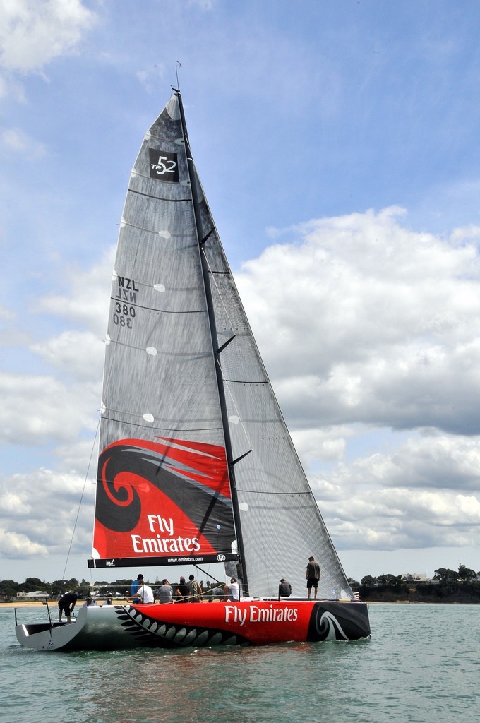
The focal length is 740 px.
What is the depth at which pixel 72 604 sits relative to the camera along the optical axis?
20.6m

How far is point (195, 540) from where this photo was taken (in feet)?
65.8

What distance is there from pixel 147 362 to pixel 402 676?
33.8 feet

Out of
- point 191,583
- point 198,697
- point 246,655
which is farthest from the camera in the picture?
point 191,583

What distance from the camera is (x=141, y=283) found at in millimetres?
21328

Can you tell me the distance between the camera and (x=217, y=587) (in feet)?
65.9

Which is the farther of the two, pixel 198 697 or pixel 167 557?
pixel 167 557

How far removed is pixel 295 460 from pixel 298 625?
16.0ft

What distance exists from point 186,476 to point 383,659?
7116 mm

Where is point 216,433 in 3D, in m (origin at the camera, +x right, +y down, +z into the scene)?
(-0.67, 2.02, 20.86)

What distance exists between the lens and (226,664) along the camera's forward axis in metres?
15.9

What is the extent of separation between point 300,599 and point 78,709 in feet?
27.9

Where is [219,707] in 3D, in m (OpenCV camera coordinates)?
(-0.34, 5.63, 12.05)

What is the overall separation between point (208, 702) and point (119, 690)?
201 cm

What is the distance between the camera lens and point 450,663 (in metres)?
19.9

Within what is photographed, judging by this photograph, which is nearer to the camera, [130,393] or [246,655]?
[246,655]

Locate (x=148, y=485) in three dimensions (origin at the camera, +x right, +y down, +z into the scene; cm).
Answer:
(-248, 336, 2008)

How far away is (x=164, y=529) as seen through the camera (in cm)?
1978

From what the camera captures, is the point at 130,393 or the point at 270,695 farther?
the point at 130,393

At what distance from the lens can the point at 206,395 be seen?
21.0 metres

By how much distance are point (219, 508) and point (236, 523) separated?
66cm

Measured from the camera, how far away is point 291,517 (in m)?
21.1

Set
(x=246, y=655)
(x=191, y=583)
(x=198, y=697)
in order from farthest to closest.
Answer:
1. (x=191, y=583)
2. (x=246, y=655)
3. (x=198, y=697)
